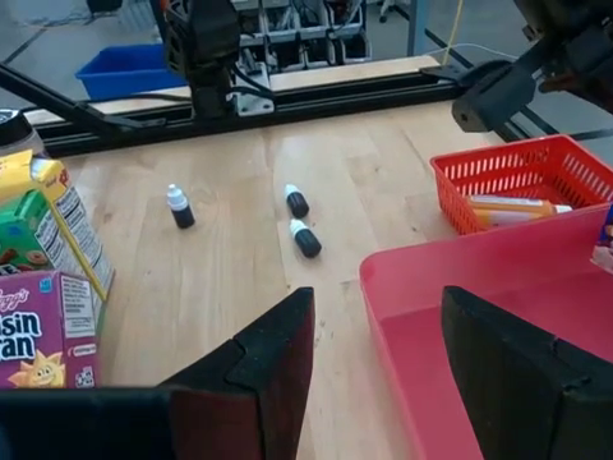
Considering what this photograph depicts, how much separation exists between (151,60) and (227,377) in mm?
2641

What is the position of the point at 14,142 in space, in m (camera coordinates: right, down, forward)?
(-0.284, -0.085, 0.423)

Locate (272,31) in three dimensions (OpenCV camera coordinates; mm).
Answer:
(-161, -961, 2014)

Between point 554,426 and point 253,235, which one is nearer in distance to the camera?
point 554,426

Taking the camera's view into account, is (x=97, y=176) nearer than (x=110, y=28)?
Yes

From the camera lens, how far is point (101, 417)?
36 mm

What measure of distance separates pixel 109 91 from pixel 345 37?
1188mm

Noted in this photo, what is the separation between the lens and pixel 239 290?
1.216 feet

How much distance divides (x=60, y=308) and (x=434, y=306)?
0.265 metres

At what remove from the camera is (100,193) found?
0.506 metres

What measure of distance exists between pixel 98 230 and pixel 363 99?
0.383 metres

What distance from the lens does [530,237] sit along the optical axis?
31.9 cm

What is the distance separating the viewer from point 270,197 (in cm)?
46.9

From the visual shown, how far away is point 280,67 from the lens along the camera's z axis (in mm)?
2067

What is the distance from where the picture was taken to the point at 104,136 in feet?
1.878

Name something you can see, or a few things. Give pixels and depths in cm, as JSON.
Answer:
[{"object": "counter", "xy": [234, 256], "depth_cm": 40.3}, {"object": "pink tray", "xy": [552, 299], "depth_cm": 32.4}]

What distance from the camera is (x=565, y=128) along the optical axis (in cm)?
208.2

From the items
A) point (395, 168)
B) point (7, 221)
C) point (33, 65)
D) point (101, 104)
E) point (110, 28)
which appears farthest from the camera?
point (110, 28)
